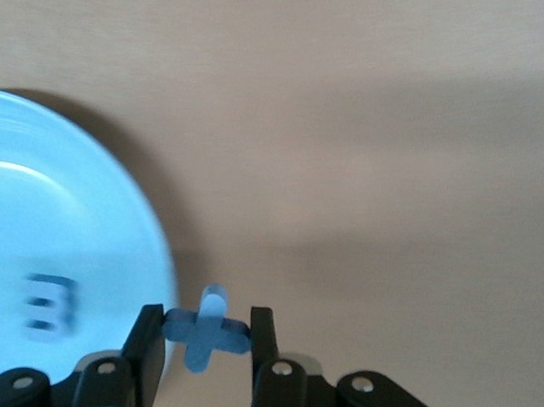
How far are the spot at pixel [171, 109] and the spot at pixel [305, 30] from each other? (in centimetres) Answer in JSON.
Answer: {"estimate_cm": 7.5}
Compute the depth of the spot at pixel [49, 284] in camera coordinates. (in centimetres) Answer in JSON.
Answer: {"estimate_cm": 23.7}
What's the range from the camera to the spot at pixel [402, 192]? (in centimetres) Answer in JSON.
Answer: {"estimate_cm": 23.4}
How far is the spot at pixel [305, 30] from me, looking through this camera? (in centimetres) Answer in JSON.
Answer: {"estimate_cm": 21.3}
camera to the spot at pixel [428, 317] distance pls
(in centimetres) Answer in JSON.
Answer: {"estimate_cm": 25.2}
please estimate depth for the spot at pixel [171, 109]
(in centimetres) Answer in JSON.
Answer: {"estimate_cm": 22.2}
What depth does the camera see the spot at pixel [398, 207] at? (in centimetres) Answer in JSON.
Answer: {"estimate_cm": 23.6}
